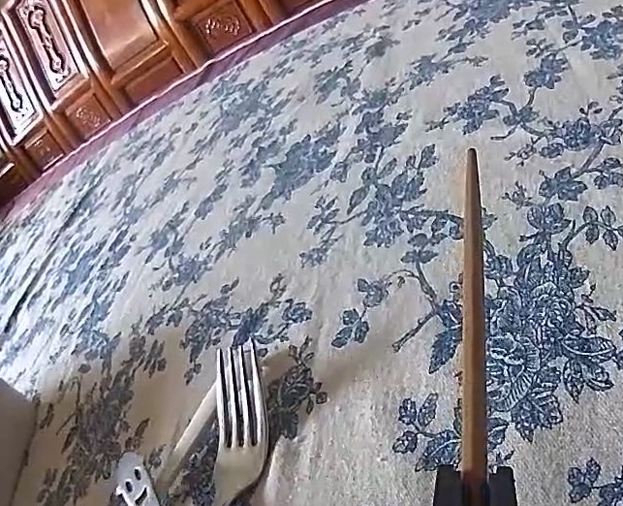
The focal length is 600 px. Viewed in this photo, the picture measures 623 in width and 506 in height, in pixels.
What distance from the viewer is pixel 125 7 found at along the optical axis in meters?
1.334

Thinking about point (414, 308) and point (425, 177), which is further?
point (425, 177)

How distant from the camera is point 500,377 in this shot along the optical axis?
17.8 cm

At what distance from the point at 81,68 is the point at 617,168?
59.86 inches

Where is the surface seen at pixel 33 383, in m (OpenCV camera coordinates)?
(-0.207, 0.083, 0.394)

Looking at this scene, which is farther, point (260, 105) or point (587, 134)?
point (260, 105)

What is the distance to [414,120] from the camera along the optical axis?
32.9 centimetres

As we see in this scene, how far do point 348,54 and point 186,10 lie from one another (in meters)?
0.969

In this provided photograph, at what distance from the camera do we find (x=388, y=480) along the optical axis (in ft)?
0.578

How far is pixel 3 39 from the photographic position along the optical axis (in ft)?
4.905

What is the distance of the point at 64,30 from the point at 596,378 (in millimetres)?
1605

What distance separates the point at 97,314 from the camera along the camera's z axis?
39.8cm

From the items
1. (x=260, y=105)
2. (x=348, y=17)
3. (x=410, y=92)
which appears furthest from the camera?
(x=348, y=17)

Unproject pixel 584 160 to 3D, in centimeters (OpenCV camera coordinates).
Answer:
(11.0, -4.1, 22.7)

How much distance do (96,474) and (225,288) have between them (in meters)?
0.117

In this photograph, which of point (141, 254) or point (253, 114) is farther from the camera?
point (253, 114)

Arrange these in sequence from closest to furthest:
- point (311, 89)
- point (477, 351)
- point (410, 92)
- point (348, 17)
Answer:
1. point (477, 351)
2. point (410, 92)
3. point (311, 89)
4. point (348, 17)

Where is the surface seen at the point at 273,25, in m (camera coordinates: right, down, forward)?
(-0.105, -0.498, 1.257)

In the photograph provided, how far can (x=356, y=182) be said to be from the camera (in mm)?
312

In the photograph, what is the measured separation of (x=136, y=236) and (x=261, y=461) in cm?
28.1

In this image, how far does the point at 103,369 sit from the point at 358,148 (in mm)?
197

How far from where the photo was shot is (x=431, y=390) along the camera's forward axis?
0.191 metres

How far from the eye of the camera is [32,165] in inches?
66.07
